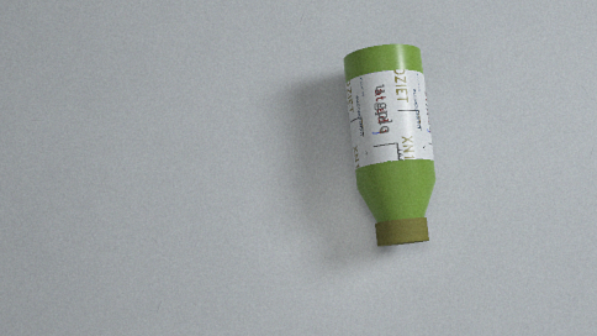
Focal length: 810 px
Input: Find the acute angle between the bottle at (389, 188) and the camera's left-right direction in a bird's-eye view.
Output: 84°
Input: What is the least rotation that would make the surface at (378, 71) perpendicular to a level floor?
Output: 78°
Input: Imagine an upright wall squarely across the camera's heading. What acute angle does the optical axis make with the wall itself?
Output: 9°
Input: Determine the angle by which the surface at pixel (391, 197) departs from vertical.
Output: 62°
